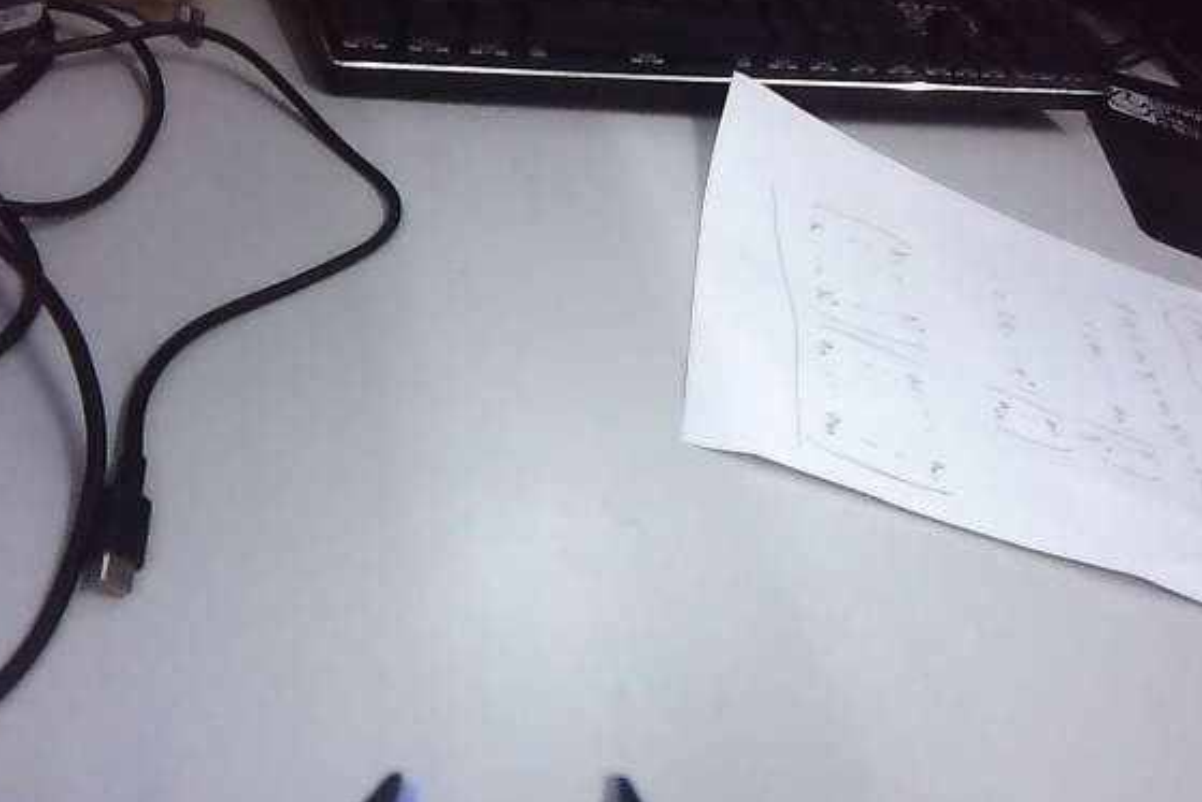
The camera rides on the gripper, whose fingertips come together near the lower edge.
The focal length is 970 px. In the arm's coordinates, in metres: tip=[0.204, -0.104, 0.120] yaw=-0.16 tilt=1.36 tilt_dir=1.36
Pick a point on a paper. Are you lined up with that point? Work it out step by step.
Paper: at (972, 377)
Going straight down, the gripper lands: below the image
Offset right in the image ~ 0.174 m
Offset up in the image ~ 0.232 m
Image right, in the arm's axes = (cos(yaw), sin(yaw)) = (cos(-0.16), sin(-0.16)) = (0.987, -0.159)
Image up, in the arm's axes = (-sin(yaw), cos(yaw)) = (0.159, 0.987)
Move = offset right * image right + offset up * image up = 0.174 * (0.987, -0.159) + 0.232 * (0.159, 0.987) = (0.209, 0.201) m
New position = tip + move = (0.204, -0.104) + (0.209, 0.201) = (0.413, 0.097) m
Length of the move = sqrt(0.209**2 + 0.201**2) = 0.290 m
Lined up (within 0.02 m)? 0.290 >= 0.02, so no
